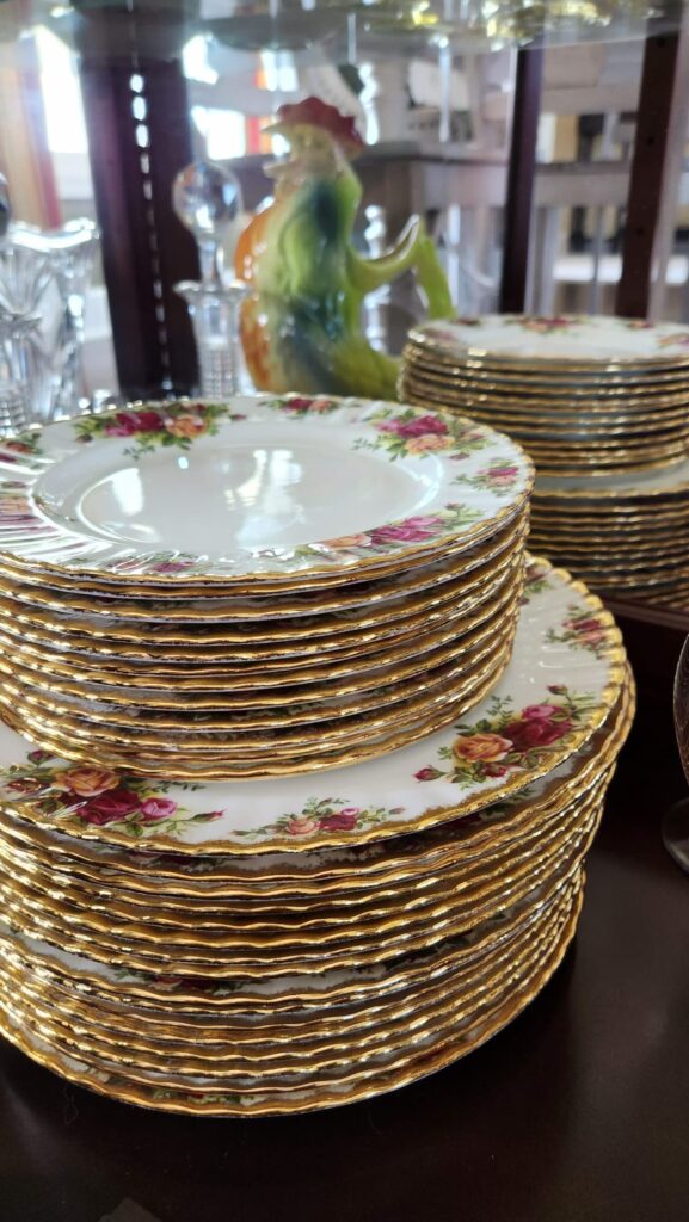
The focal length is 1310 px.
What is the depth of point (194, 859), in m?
0.532
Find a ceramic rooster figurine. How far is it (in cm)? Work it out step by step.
Pixel: (323, 266)
Edge pixels: (314, 98), (325, 392)
Apparent span = sqrt((325 - 314)**2 + (392 - 98)**2) = 294 px
True span ~ 20.0 cm
Depth = focal length * true span / apparent span = 1310 * 20.0 / 294 = 89.1 cm
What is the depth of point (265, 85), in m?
0.992
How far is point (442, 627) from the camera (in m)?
0.558
